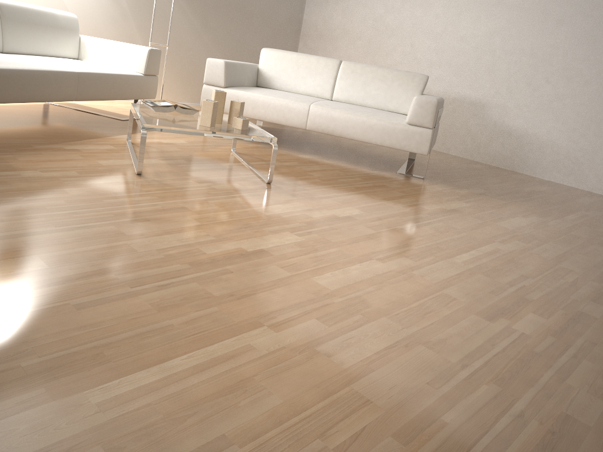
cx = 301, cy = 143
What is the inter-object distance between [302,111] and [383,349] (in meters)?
2.58

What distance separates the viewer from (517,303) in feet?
5.69

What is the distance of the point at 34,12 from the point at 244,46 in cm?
274

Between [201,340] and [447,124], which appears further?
[447,124]

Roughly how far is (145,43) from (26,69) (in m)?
2.38

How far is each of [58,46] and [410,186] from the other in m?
2.72

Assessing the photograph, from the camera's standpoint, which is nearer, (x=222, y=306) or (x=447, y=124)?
(x=222, y=306)

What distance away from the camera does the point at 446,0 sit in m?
5.32

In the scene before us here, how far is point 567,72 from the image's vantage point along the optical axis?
14.9 ft

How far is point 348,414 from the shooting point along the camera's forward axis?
3.39ft

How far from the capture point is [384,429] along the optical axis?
1007mm

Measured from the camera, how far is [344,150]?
14.3ft

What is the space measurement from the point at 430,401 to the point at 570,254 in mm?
1636

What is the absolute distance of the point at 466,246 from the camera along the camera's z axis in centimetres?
228

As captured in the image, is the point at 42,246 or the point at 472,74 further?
the point at 472,74

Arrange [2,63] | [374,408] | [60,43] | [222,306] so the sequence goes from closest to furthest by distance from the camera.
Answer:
[374,408] → [222,306] → [2,63] → [60,43]

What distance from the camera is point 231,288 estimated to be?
149cm

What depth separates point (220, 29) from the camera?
18.9 ft

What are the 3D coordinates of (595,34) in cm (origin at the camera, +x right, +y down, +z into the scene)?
(251, -93, 440)

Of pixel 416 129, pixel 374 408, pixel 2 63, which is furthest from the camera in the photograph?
pixel 416 129

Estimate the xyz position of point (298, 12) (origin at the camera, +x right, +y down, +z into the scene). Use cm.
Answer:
(-3, -167, 658)

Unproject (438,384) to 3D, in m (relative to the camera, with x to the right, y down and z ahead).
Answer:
(0.32, 0.56, 1.19)

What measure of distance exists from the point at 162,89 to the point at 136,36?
727 millimetres
